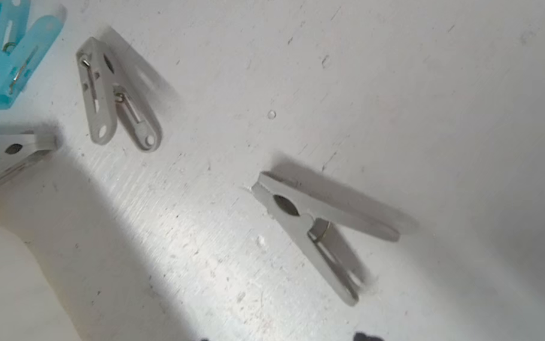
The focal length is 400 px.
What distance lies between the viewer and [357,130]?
0.166m

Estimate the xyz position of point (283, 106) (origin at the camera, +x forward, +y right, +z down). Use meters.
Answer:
(0.172, 0.005, -0.026)

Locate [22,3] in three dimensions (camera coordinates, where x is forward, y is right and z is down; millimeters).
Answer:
(200, -135, -84)

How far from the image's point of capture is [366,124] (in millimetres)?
165

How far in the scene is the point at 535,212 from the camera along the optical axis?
15.5 cm

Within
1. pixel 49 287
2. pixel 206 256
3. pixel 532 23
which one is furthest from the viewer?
pixel 49 287

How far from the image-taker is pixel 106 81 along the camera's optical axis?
0.183m

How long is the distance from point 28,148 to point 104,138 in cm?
4.4

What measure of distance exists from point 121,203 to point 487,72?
0.546 ft

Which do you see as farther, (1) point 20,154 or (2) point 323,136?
(1) point 20,154

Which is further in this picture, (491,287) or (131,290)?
(131,290)

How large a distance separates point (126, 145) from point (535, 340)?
180mm

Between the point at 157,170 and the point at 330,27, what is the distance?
99 millimetres

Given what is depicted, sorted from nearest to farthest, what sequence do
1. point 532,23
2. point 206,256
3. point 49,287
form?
point 532,23
point 206,256
point 49,287

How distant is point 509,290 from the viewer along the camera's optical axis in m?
0.158

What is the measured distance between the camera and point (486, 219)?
158mm

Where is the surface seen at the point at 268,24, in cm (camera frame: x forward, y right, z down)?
(17.1, -0.2, -6.0)

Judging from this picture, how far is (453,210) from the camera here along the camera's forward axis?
0.160m

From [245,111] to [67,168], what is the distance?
99 millimetres

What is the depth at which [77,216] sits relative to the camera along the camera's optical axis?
20.1cm

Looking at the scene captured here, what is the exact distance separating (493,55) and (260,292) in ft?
0.418

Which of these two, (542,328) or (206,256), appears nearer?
(542,328)

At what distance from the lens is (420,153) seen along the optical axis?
0.162 metres
